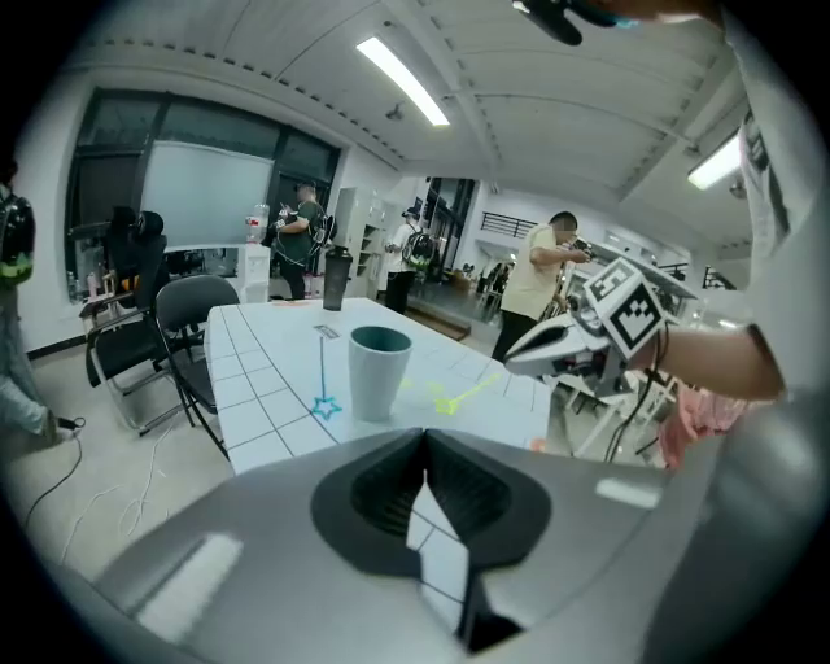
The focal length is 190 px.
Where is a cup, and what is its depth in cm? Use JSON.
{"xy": [379, 372], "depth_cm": 21.8}
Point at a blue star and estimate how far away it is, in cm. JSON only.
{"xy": [322, 406], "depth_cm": 25.7}
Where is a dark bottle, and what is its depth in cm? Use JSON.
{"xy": [335, 279], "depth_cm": 59.1}
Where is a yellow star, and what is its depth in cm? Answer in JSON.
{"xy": [448, 406], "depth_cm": 33.0}
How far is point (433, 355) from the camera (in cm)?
50.1
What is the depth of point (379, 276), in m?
3.36
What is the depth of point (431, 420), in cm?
28.9
